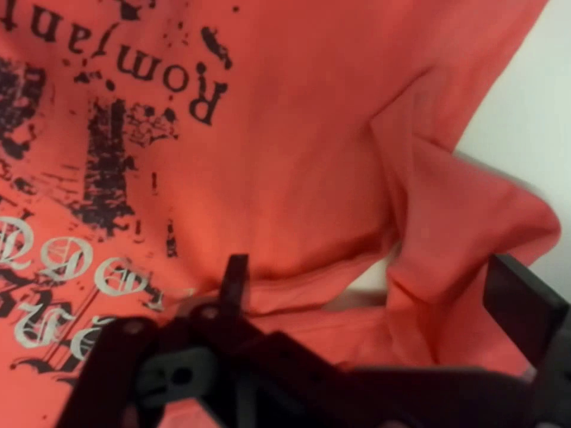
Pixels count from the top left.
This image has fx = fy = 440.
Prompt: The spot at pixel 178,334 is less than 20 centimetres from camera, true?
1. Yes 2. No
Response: 1. Yes

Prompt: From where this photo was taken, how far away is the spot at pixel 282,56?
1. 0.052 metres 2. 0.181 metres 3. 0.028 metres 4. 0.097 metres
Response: 2. 0.181 metres

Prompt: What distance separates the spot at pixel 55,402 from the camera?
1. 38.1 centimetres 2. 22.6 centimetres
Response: 2. 22.6 centimetres

